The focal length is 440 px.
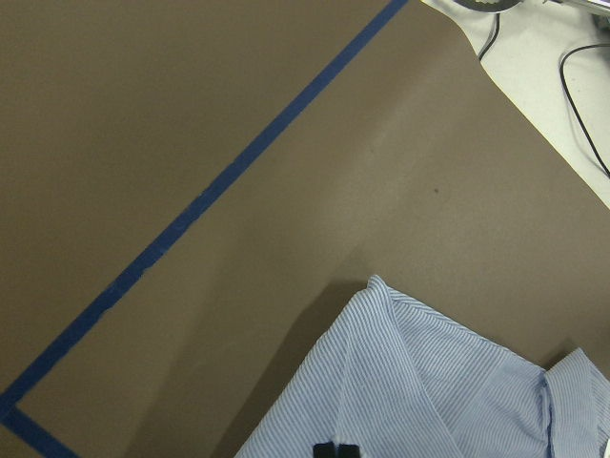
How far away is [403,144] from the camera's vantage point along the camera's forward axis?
0.34 m

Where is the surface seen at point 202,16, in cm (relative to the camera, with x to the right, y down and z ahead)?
(-7.0, -14.6, 30.2)

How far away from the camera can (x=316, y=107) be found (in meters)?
0.32

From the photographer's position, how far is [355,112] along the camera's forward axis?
32.9cm

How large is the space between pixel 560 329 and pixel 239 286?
0.873 feet

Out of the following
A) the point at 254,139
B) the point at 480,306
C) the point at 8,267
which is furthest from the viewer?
the point at 480,306

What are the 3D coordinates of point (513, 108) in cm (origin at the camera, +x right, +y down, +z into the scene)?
(17.8, -10.6, 37.9)

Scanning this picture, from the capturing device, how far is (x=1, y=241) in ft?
0.80

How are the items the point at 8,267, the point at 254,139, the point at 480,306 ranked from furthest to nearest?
the point at 480,306 > the point at 254,139 > the point at 8,267

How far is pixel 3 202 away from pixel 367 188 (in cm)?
22.7

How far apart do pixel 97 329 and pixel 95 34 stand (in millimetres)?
181

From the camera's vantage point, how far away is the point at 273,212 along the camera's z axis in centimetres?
29.6

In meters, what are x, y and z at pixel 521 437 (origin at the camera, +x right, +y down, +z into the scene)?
(0.163, 0.155, 0.333)

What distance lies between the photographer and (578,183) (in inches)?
15.36

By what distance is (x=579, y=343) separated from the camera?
365mm

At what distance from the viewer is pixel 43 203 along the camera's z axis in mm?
253

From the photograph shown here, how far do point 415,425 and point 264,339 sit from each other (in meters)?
0.12

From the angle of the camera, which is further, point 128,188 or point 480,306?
point 480,306

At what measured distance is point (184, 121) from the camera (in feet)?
0.94

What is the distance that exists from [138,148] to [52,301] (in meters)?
0.10

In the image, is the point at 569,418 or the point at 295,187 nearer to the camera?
the point at 295,187

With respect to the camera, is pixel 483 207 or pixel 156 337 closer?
pixel 156 337

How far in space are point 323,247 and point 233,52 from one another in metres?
0.15
